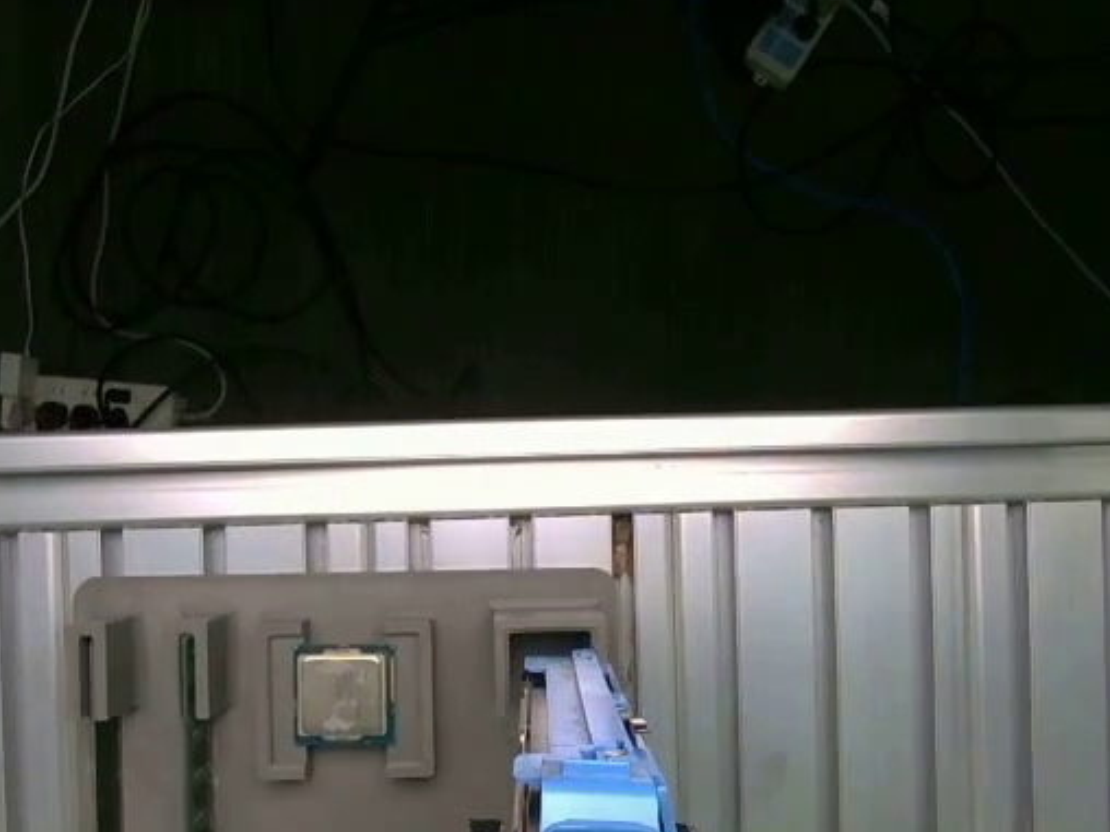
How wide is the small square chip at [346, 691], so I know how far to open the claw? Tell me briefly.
roughly 3.5 cm
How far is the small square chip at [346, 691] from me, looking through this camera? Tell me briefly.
Roughly 31.5 cm from the viewpoint.
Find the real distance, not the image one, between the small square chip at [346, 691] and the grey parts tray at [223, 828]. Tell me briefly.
About 7.4 cm apart.
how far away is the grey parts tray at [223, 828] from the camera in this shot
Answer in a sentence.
I'd say 32.6 cm.
